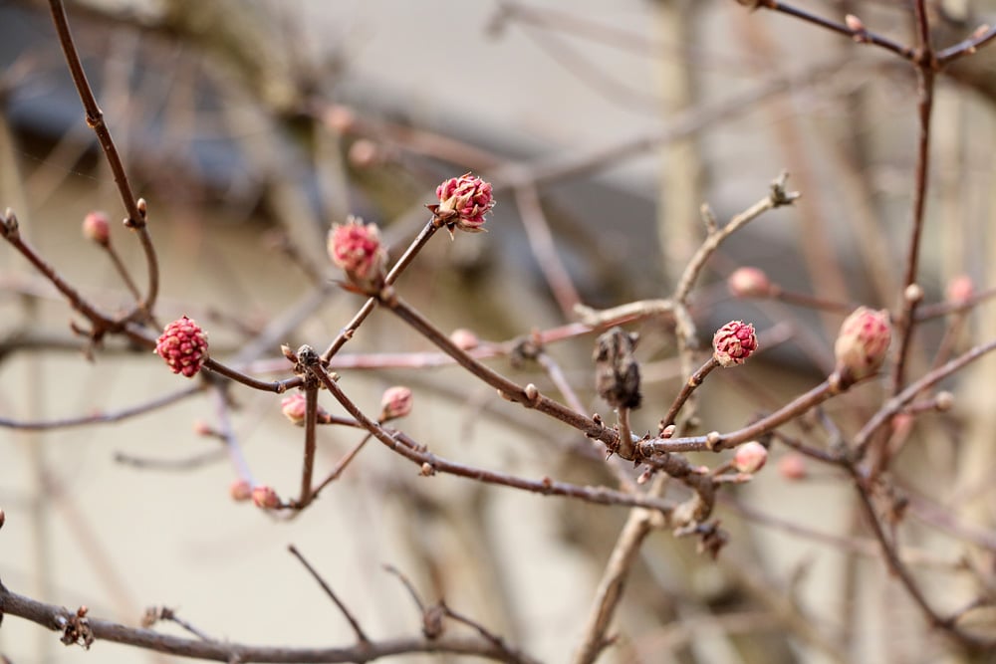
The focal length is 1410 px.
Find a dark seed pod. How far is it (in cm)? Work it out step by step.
Pixel: (617, 368)
Edges: (612, 329), (622, 406)
Size in the image = sqrt((622 - 612)**2 + (406 - 329)**2) = 78 px
Physical size ~ 1.4 cm
Depth = focal length * physical size / size in the image = 1410 * 1.4 / 78 = 25.3 cm
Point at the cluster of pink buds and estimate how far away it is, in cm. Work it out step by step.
Pixel: (862, 343)
Edges: (846, 384), (875, 311)
Size in the image = sqrt((875 - 846)**2 + (384 - 311)**2) = 79 px
Physical size ~ 1.4 cm
Depth = focal length * physical size / size in the image = 1410 * 1.4 / 79 = 25.0 cm
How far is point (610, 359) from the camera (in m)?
0.25
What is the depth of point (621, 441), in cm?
26.4
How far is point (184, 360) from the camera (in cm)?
26.5
